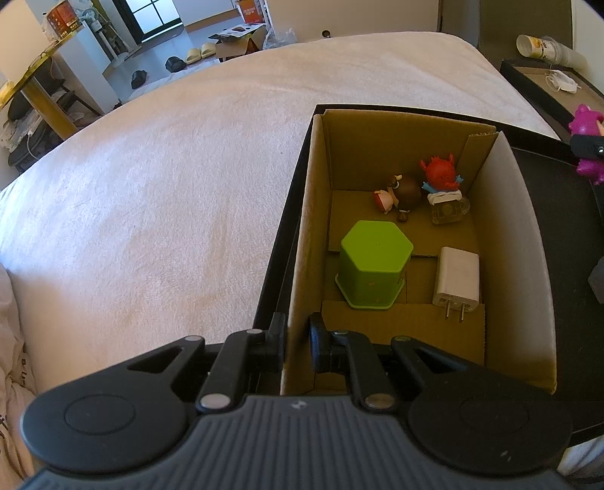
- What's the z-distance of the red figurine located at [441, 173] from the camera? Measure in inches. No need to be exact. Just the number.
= 7
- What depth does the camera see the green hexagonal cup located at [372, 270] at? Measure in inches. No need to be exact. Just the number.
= 6
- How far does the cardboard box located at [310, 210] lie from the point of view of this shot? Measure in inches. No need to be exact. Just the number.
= 6
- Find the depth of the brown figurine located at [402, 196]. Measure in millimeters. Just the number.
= 202
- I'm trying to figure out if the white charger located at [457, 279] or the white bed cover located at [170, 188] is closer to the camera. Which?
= white charger
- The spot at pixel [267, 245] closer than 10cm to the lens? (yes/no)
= No
